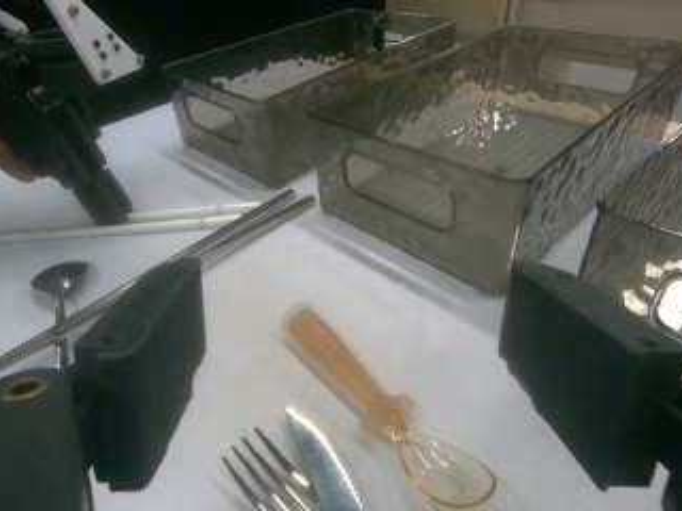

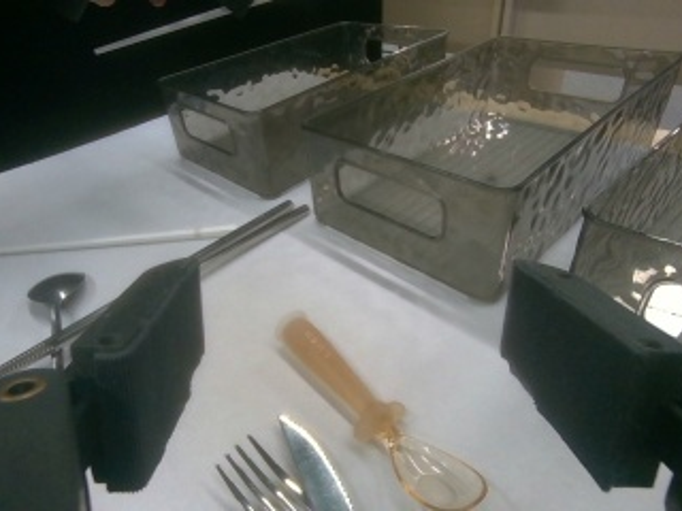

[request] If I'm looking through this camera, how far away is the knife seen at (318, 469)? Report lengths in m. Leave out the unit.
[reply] 0.195
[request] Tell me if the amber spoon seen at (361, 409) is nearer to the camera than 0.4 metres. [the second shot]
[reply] yes
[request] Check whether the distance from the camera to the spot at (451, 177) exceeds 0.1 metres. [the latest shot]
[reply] yes
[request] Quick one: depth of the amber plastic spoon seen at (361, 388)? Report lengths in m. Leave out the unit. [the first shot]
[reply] 0.217
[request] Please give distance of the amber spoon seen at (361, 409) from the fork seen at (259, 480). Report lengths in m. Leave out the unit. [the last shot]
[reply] 0.054
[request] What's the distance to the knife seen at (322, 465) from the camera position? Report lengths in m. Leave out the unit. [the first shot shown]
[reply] 0.193
